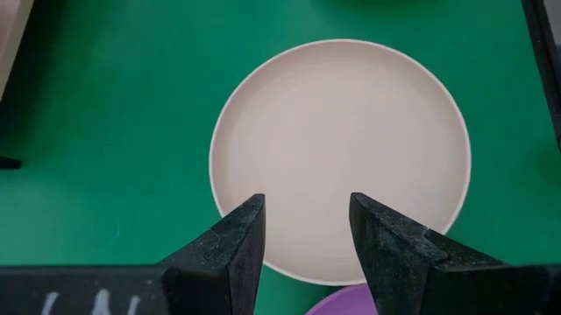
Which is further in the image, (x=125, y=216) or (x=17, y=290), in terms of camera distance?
(x=125, y=216)

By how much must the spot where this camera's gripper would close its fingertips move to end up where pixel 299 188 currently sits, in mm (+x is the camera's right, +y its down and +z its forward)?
(4, 4, 127)

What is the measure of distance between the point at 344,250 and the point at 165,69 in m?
0.261

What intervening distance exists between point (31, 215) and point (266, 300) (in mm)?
260

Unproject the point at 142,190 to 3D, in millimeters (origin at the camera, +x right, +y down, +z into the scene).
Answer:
(-136, 29, 274)

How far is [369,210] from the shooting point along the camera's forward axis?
88 mm

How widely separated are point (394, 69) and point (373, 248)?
0.194m

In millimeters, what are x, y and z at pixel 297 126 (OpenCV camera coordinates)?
(13, -30, 252)

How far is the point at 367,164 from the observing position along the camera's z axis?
0.231m

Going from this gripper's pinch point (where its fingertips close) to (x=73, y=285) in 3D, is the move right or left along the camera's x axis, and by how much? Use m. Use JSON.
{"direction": "left", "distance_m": 0.037}

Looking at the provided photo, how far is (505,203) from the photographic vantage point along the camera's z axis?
0.211 m

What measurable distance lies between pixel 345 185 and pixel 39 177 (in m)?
0.322

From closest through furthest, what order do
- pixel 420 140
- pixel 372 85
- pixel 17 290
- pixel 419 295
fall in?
pixel 17 290 < pixel 419 295 < pixel 420 140 < pixel 372 85

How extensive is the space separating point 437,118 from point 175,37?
28.2 cm

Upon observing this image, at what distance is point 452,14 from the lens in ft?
0.855

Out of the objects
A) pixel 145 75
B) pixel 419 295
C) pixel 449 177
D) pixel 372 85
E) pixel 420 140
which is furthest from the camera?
pixel 145 75

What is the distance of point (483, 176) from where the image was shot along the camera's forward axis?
219mm

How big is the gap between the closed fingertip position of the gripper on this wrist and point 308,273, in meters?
0.104

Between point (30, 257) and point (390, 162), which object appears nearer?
point (390, 162)

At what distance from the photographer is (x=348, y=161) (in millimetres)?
236

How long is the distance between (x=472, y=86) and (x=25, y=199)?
450 millimetres

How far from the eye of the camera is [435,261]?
0.192 feet

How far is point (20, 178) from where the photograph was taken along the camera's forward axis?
307 mm

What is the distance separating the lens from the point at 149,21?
0.335 meters

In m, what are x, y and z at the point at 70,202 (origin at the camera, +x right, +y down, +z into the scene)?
(-0.216, 0.043, 0.286)

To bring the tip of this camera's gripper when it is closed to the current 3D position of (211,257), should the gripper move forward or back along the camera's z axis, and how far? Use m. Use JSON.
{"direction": "back", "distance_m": 0.049}
